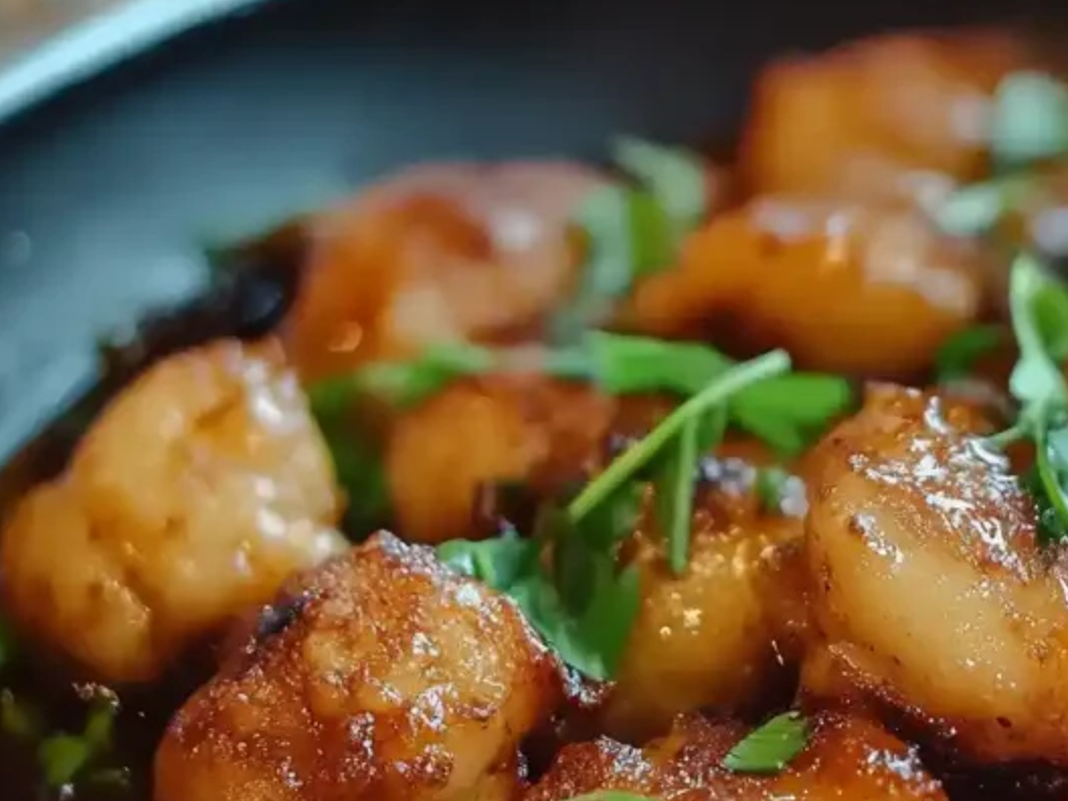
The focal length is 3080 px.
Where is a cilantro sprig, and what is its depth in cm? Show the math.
Location: (599, 530)
Edge pixels: (530, 617), (769, 352)
Span in pixels = √((769 − 530)² + (617 − 352)²) = 357 px
Physical span ≈ 3.8 cm
Distance from the camera = focal length × physical span / span in pixels = 3080 × 3.8 / 357 = 32.8 cm
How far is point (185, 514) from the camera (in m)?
0.329
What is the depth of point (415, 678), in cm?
30.2
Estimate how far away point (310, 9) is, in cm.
41.0
